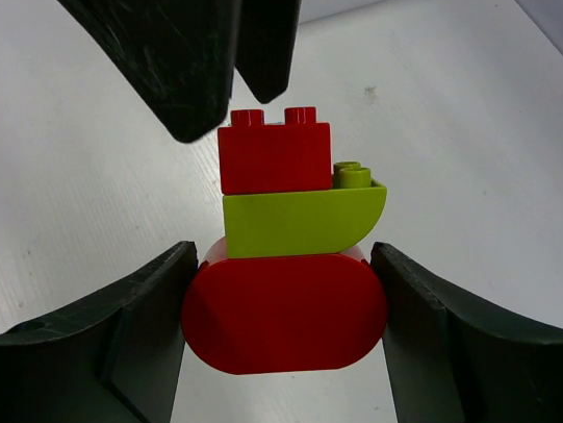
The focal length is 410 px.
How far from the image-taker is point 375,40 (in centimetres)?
41.4

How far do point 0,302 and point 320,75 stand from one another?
0.312 meters

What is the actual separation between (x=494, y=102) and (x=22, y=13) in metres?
0.456

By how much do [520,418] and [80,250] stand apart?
11.42 inches

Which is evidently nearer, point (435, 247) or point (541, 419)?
point (541, 419)

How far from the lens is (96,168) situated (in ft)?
1.026

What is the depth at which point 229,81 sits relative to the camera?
0.278 feet

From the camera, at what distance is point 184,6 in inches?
2.96

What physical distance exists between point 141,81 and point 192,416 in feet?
0.800

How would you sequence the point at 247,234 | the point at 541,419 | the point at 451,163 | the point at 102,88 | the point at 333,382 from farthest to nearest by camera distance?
the point at 451,163 > the point at 102,88 > the point at 333,382 > the point at 247,234 > the point at 541,419

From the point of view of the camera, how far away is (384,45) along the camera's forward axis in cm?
41.3

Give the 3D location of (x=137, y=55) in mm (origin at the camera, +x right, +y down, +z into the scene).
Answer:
(-29, -31, 80)

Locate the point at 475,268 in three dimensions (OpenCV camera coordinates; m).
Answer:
(0.161, 0.047, 0.342)

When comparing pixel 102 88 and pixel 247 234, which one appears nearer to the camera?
pixel 247 234

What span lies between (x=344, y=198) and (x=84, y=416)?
7.9cm

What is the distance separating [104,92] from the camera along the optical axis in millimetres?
337

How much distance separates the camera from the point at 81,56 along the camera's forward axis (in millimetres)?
345

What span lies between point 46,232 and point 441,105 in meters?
0.363

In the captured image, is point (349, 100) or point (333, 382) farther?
point (349, 100)

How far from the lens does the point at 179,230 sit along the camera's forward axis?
12.11 inches

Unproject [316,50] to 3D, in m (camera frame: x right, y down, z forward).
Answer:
(0.035, -0.158, 0.395)

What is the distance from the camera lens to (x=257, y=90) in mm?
157

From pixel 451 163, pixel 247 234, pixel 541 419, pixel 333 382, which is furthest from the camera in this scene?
pixel 451 163
